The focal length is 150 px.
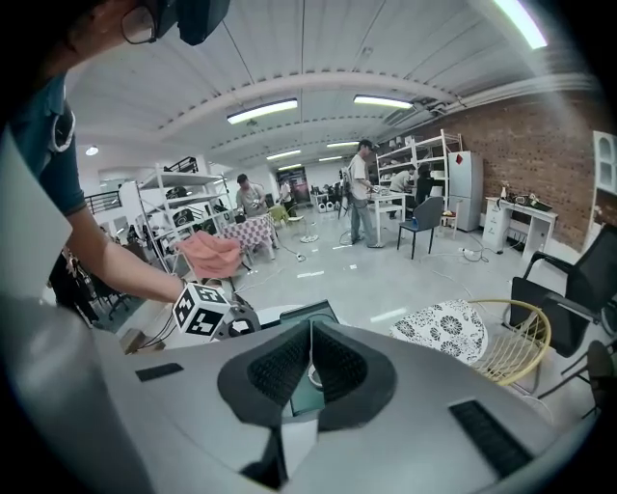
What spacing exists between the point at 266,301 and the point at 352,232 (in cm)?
190.4

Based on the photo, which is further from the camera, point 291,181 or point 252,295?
point 291,181

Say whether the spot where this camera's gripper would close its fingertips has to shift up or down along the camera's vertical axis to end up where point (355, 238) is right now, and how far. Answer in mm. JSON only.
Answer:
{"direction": "up", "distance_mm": 224}

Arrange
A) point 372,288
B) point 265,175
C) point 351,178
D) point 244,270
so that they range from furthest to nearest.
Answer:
1. point 265,175
2. point 244,270
3. point 351,178
4. point 372,288

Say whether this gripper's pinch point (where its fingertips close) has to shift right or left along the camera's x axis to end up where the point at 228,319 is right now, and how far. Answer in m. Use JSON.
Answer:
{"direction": "left", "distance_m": 0.148}

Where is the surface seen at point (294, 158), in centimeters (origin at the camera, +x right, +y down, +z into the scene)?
(-60.6, -339.5, 501.0)

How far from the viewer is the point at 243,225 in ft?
8.014

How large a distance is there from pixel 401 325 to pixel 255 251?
3316 mm

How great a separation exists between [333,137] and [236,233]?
16.019ft

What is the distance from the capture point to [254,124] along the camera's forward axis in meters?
2.274

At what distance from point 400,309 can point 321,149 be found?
571.4 centimetres

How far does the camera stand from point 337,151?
4.954m

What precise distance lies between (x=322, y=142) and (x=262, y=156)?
93.20 inches

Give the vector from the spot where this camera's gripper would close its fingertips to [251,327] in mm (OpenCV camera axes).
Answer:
(-127, 127, 184)

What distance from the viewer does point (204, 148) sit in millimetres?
3123

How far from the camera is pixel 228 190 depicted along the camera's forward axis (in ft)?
11.151

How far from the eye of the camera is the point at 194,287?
0.203m

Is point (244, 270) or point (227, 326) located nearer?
point (227, 326)

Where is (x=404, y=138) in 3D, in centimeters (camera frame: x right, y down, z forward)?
(288.7, -336.1, 336.7)

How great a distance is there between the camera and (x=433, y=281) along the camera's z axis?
4.422ft

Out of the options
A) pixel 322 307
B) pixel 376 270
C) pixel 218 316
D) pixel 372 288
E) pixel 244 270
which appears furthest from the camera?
pixel 244 270

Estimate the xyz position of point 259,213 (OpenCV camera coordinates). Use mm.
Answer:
(-1069, -720, 2930)

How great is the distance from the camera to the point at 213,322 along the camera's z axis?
0.200 meters

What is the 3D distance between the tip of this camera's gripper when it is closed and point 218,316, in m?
0.189

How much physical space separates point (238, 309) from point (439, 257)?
8.136 ft

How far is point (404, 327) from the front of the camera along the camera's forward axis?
0.519m

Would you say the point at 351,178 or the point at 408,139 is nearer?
the point at 351,178
